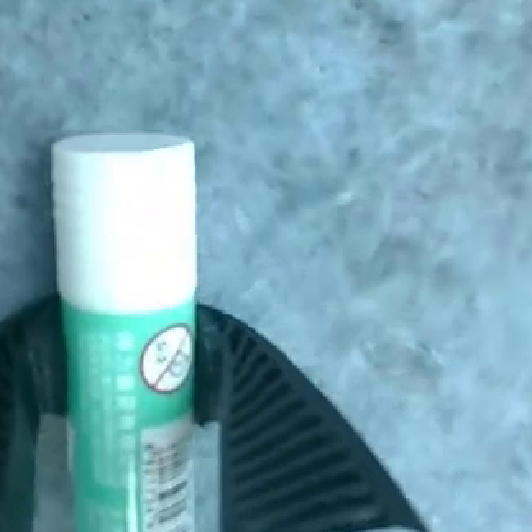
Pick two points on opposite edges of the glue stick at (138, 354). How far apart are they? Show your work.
Real span ≈ 1.8 cm
Endpoints: (69, 356), (193, 353)
Span in the image = sqrt((193 - 69)^2 + (356 - 353)^2) = 124 px
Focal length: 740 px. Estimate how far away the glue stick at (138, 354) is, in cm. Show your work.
Depth = focal length * real span / span in the image = 740 * 1.8 / 124 = 10.7 cm
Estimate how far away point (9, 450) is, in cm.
9.0
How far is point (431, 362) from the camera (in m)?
0.122
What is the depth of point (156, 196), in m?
0.099
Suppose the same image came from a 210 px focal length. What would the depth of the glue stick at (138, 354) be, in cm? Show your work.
Depth = focal length * real span / span in the image = 210 * 1.8 / 124 = 3.0 cm
